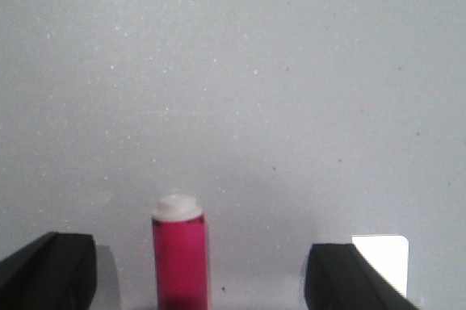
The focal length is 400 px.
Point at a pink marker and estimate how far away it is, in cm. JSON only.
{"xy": [178, 218], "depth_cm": 12.3}
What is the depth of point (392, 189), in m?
0.131
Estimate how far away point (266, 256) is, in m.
0.132
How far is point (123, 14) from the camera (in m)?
0.124
